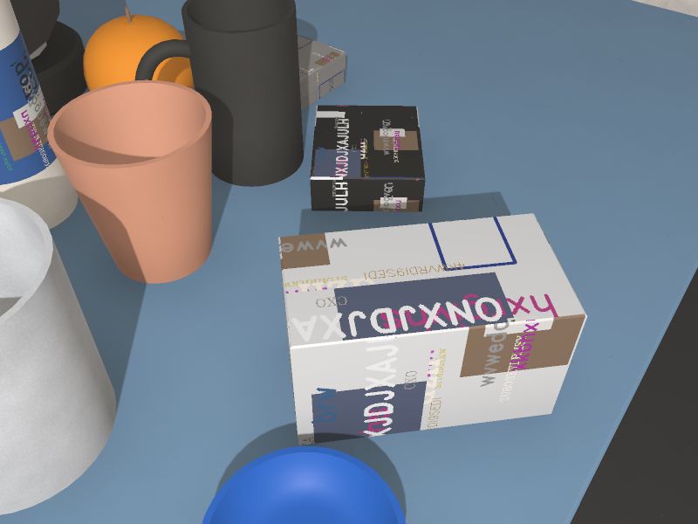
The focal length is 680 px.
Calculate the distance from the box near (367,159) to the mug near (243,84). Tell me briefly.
About 8.9 cm apart.
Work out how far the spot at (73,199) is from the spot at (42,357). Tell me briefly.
~20.4 cm
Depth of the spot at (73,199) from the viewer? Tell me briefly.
Roughly 43.8 cm from the viewpoint.
